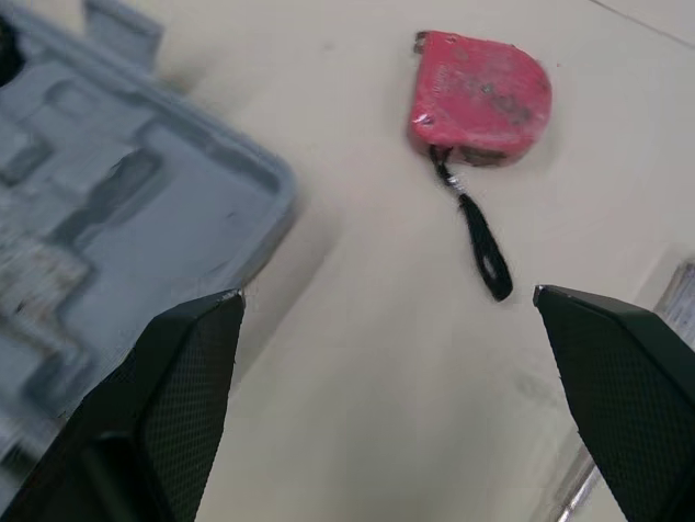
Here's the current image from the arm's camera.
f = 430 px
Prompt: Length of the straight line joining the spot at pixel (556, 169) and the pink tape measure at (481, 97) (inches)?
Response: 1.7 inches

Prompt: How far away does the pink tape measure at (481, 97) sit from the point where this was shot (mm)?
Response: 179 millimetres

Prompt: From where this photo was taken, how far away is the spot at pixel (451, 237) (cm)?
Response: 16.9 centimetres

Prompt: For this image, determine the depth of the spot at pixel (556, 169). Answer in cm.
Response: 18.2 centimetres

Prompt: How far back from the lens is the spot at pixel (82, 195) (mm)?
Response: 163 millimetres

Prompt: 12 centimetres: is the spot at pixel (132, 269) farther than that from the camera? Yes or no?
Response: yes

